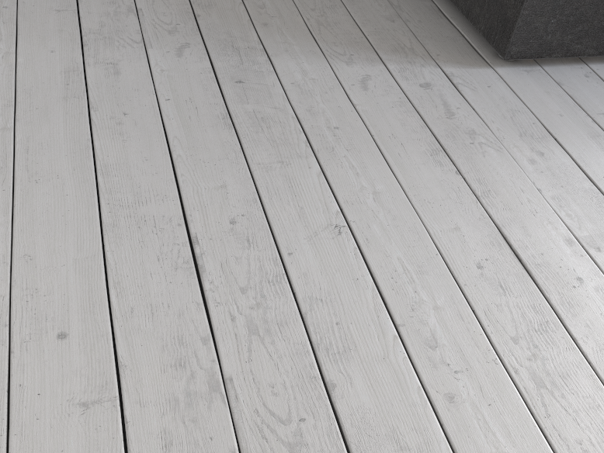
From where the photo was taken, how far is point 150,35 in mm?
2026

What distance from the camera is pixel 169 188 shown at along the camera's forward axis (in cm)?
154

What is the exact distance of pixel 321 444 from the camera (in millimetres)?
1128

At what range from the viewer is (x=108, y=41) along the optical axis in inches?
77.6

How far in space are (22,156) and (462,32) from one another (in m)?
1.46

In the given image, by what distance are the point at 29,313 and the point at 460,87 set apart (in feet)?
4.47

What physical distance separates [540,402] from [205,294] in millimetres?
649

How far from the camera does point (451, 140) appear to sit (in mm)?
1817

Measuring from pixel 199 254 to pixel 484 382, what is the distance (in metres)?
0.61

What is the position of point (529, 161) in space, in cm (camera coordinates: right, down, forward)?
(59, -17, 179)

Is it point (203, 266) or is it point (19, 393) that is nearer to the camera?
point (19, 393)

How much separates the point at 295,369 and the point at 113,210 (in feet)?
1.78

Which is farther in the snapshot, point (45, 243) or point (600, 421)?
point (45, 243)

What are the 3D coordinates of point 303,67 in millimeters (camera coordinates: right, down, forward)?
(6, -462, 1998)

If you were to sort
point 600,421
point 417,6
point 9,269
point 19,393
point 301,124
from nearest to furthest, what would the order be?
point 19,393 → point 600,421 → point 9,269 → point 301,124 → point 417,6

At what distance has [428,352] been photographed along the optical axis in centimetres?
129

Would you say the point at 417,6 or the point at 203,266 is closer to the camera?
the point at 203,266

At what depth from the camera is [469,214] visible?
5.26ft

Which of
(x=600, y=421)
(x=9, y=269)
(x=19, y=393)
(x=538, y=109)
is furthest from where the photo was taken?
(x=538, y=109)

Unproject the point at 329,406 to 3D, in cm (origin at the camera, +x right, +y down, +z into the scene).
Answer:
(5, 31, 118)

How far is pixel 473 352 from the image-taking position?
131 centimetres

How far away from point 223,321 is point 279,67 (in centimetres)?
94

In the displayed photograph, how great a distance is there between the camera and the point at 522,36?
2.07 metres
